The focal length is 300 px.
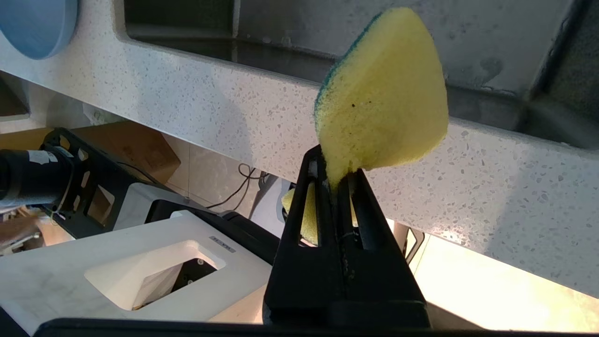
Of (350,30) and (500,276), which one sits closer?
(350,30)

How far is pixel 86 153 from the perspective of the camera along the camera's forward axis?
1.657ft

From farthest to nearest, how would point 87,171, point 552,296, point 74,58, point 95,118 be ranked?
1. point 95,118
2. point 552,296
3. point 87,171
4. point 74,58

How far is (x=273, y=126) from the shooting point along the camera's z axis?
0.307 m

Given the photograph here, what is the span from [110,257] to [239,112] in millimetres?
187

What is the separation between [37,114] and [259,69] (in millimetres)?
2673

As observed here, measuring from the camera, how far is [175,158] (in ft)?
5.579

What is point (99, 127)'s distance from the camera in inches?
56.65

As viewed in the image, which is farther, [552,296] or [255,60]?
[552,296]

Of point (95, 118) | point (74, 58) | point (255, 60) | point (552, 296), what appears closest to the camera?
point (255, 60)

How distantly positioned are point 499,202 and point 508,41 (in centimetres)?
25.6

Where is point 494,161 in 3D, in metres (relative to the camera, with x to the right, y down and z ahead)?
(0.148, -0.005, 0.227)

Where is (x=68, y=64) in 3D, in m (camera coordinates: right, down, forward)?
(-0.335, -0.150, 0.434)

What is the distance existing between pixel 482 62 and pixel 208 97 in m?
0.351

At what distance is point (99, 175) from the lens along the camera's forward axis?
0.493 m

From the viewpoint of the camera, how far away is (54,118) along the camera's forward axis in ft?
6.866

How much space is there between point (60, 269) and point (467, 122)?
342mm

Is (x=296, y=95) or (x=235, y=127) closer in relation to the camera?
(x=296, y=95)

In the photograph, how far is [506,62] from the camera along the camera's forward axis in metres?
0.381

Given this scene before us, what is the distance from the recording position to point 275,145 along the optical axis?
313 mm

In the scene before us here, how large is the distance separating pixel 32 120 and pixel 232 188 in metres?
1.804

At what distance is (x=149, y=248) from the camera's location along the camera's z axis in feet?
1.056

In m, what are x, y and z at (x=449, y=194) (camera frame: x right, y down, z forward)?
(0.123, 0.021, 0.249)
